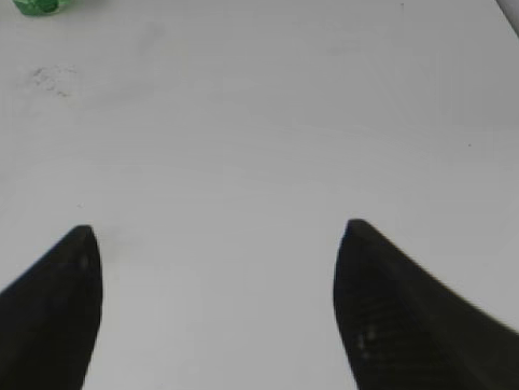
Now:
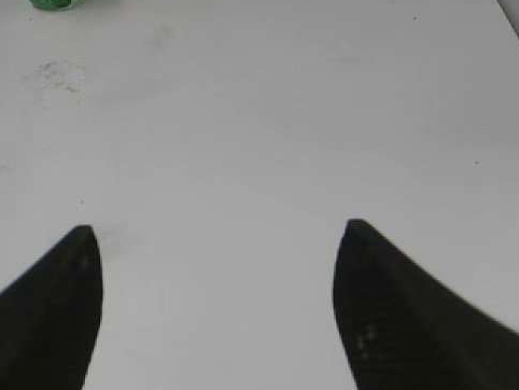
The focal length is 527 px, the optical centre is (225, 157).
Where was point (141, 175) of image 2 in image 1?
[137, 175]
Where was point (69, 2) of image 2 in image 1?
[56, 6]
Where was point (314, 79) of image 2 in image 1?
[306, 70]
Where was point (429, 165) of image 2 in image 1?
[424, 150]
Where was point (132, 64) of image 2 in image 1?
[123, 65]
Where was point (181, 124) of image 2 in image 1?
[174, 123]
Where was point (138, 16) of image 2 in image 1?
[126, 17]
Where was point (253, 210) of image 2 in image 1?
[250, 205]
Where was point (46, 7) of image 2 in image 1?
[34, 12]
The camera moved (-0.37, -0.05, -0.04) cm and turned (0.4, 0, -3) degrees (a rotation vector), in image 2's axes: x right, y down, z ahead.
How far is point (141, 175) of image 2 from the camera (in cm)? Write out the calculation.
In image 1: (137, 175)
Lens distortion: small
With the camera's turn undone = (137, 175) rotated by (-0.4, 0, 3) degrees = (136, 174)
Disparity in x = 136 − 141 = -5 px, too small to triangulate
Depth ≈ 40.9 cm
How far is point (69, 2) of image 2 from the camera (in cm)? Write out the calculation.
In image 1: (56, 6)
Lens distortion: small
With the camera's turn undone = (56, 6) rotated by (-0.4, 0, 3) degrees = (64, 1)
Disparity in x = 64 − 69 = -5 px, too small to triangulate
Depth ≈ 53.1 cm
